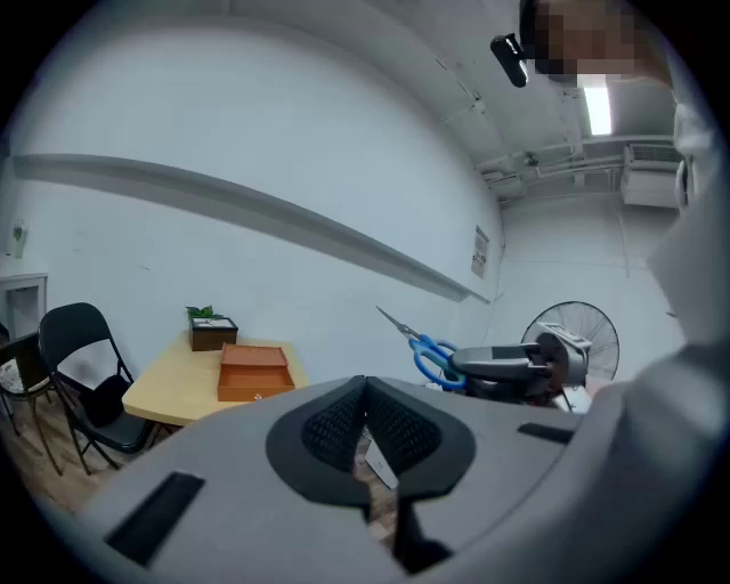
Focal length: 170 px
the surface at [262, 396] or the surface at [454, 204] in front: surface at [262, 396]
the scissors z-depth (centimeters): 18.8
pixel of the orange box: [252, 372]
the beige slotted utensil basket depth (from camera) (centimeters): Can't see any beige slotted utensil basket
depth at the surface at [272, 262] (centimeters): 89.2
